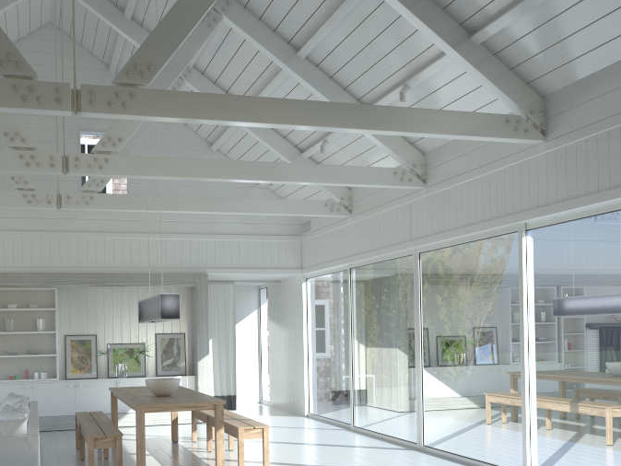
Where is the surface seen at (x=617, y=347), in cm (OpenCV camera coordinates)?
(244, 91, 643)

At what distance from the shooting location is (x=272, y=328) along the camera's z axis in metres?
15.5

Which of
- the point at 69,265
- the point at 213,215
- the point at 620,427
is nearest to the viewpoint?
the point at 620,427

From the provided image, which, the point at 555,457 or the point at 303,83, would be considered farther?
the point at 303,83

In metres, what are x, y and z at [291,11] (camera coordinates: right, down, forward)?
(-0.20, -2.25, 8.66)

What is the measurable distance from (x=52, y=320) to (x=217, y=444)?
5914 millimetres

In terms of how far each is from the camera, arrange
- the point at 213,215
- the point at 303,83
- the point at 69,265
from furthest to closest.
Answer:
the point at 213,215
the point at 69,265
the point at 303,83

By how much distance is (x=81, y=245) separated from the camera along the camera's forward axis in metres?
12.7

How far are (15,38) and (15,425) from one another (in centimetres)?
758

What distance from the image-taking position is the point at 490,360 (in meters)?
8.11

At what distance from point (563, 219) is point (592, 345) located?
3.75 ft

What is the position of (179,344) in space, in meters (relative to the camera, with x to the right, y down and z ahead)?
(-2.17, 1.85, 13.28)

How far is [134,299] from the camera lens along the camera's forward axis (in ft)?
43.2

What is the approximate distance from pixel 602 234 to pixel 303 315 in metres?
7.58

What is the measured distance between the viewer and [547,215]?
7274mm

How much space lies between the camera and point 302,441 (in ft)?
34.2

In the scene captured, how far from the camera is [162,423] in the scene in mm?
12636

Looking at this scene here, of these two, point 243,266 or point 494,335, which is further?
point 243,266

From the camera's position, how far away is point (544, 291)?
7381mm

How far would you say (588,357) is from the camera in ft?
22.2

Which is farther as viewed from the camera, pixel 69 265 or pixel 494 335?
pixel 69 265

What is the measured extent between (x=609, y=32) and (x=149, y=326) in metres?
8.94

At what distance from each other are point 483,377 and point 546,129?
8.36 feet
